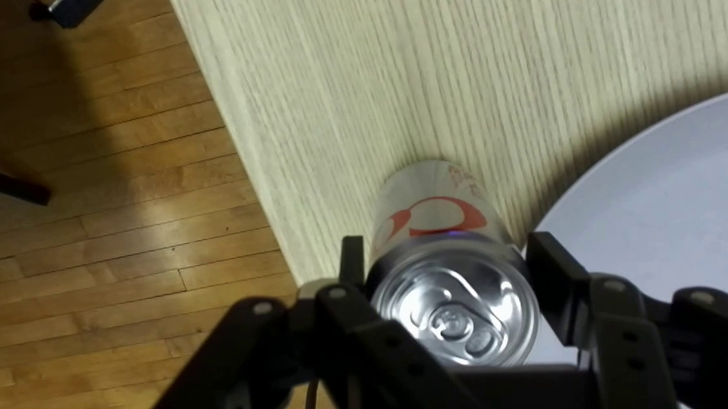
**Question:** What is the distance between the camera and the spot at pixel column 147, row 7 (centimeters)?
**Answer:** 96.7 centimeters

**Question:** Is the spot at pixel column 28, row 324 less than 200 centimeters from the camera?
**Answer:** yes

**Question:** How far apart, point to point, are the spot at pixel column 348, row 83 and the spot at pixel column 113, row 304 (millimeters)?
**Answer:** 1212 millimeters

